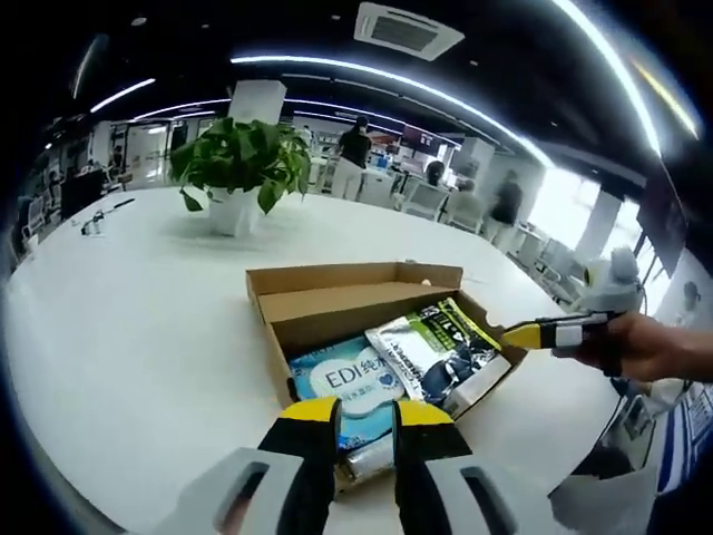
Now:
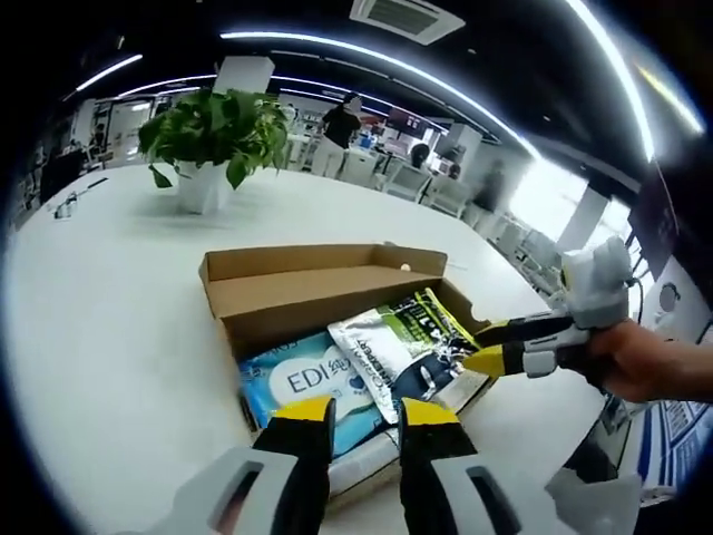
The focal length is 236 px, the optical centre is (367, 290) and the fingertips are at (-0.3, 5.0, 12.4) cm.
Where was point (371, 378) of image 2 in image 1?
[404, 373]
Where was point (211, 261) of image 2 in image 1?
[252, 278]
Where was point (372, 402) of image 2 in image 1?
[403, 394]
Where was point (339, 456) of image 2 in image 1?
[365, 444]
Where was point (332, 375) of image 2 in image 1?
[364, 373]
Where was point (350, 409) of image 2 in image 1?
[380, 402]
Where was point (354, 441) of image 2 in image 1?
[385, 430]
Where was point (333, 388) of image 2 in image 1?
[366, 384]
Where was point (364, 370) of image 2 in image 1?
[398, 367]
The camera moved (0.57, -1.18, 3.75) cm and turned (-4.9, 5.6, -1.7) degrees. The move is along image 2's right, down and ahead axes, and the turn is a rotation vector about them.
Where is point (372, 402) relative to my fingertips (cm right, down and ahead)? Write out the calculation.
Same point in image 1: (403, 394)
Lens distortion: small
Without the rotation = (403, 394) rotated by (4.9, -5.6, 1.7) degrees = (376, 371)
Disparity in y = 371 - 402 = -31 px
Pixels from centre = 371 - 290 = 81 px
Depth = (focal length × move down - pixels from centre × move ahead) / disparity = (236 × (-1.18) - 81 × 3.75) / (-31) = (-278.48 - 303.75) / (-31) = -582.23 / (-31) = 18.8 cm
Right of the camera ≈ 0.5 cm
Down from the camera ≈ 9.7 cm
From the fingertips = (right, down, depth) - fingertips = (0.5, 9.7, 18.8) - (-0.3, 5.0, 12.4) = (0.8, 4.7, 6.4) cm
If I closed now, would that point be between the fingertips? no
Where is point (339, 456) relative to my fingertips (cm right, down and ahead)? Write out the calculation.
Same point in image 1: (365, 444)
Lens distortion: too large to triangulate
Estimated depth ≈ 15.6 cm
Right of the camera ≈ -2.3 cm
Down from the camera ≈ 13.4 cm
From the fingertips = (right, down, depth) - fingertips = (-2.3, 13.4, 15.6) - (-0.3, 5.0, 12.4) = (-2.0, 8.4, 3.2) cm
If I closed now, would that point be between the fingertips? no
